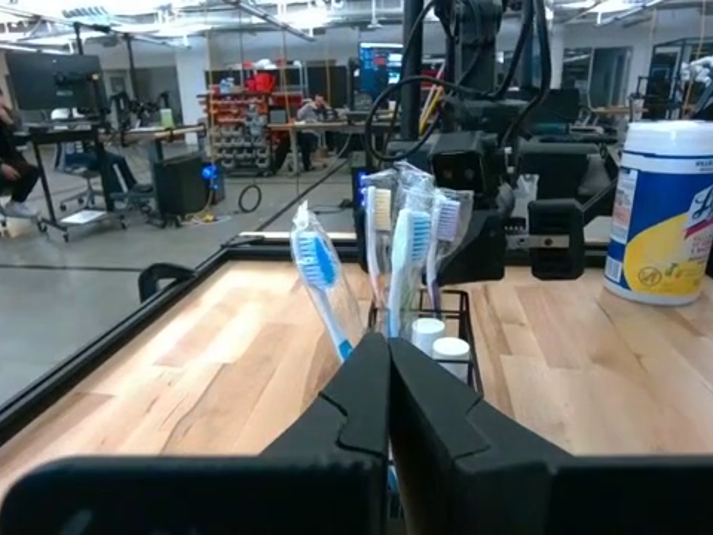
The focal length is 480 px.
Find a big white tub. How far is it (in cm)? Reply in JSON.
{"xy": [673, 208], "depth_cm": 61.2}
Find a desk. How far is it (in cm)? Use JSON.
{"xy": [219, 364], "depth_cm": 55.4}
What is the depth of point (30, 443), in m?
0.435
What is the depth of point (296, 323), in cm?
64.8
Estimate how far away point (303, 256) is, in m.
0.267
